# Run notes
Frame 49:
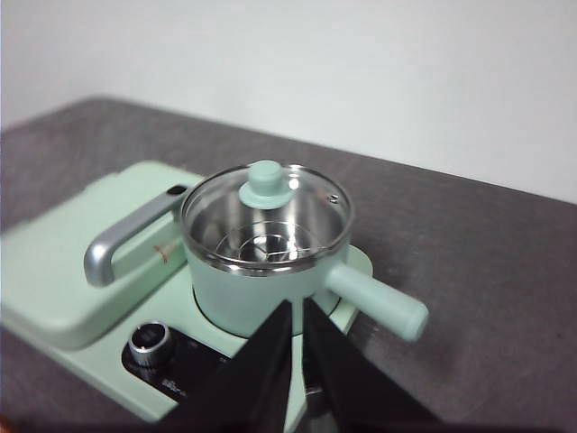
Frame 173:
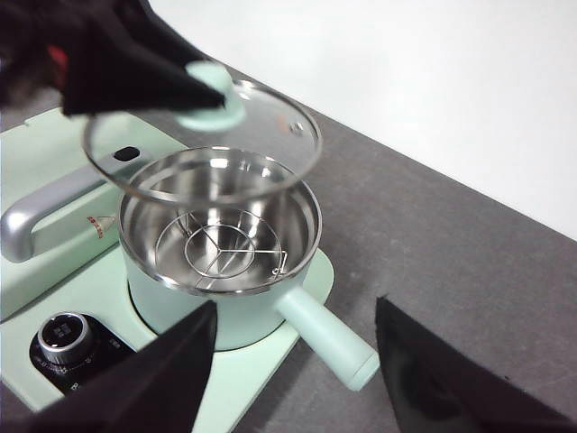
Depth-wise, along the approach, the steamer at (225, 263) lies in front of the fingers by 23 centimetres.
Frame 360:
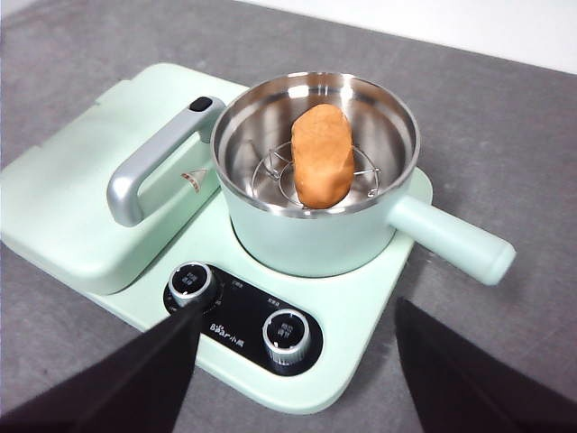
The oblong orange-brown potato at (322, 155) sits 19 centimetres from the gripper's fingertips.
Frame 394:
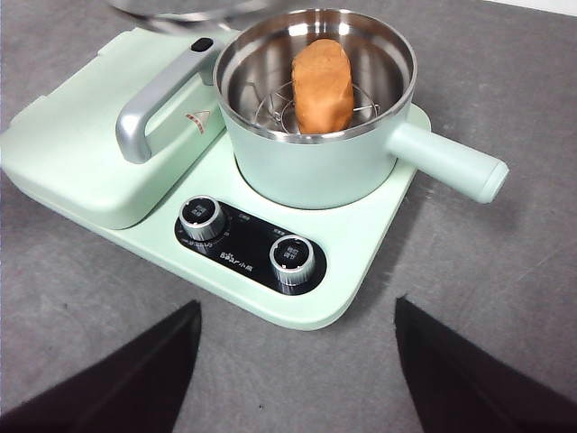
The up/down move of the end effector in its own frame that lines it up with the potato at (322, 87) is 5 centimetres up.
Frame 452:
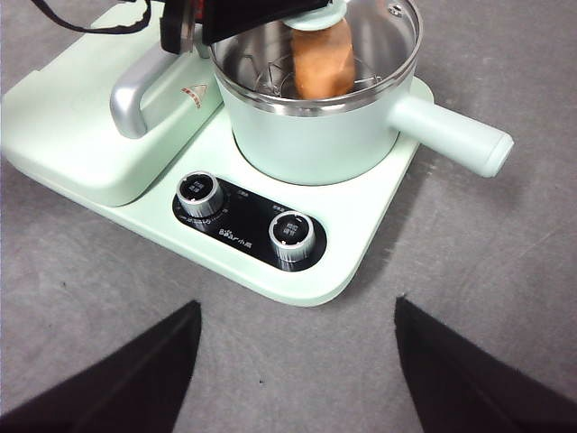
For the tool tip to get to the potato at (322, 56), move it 2 centimetres right, 7 centimetres up and 22 centimetres forward.
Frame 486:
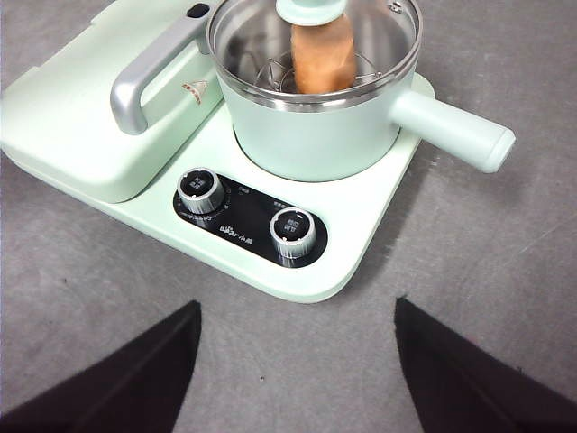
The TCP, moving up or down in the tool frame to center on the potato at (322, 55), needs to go 7 centimetres up.
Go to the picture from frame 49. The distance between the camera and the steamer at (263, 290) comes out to 33 centimetres.
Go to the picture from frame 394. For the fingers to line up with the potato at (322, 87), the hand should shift 2 centimetres right.
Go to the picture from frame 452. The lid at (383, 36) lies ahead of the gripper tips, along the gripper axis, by 26 centimetres.
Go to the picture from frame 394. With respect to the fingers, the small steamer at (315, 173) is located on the right.
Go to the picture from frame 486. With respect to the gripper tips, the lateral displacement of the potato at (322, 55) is 2 centimetres right.
